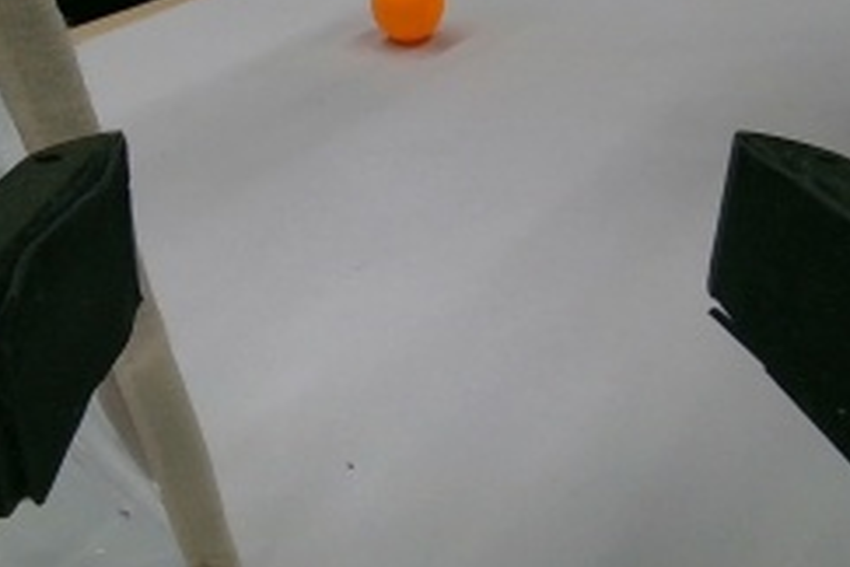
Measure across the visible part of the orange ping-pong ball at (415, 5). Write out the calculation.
Actual span ≈ 3.8 cm
Endpoints: (372, 5), (442, 5)
Apparent span = 442 - 372 = 70 px
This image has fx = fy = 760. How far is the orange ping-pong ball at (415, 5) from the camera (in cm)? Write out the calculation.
Distance = focal length × actual span / apparent span = 760 × 3.8 / 70 = 41.3 cm
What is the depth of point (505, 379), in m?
0.20
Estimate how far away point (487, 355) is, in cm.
21.4
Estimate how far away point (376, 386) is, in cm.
20.6
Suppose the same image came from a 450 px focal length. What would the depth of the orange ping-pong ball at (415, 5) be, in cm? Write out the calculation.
Distance = focal length × actual span / apparent span = 450 × 3.8 / 70 = 24.4 cm
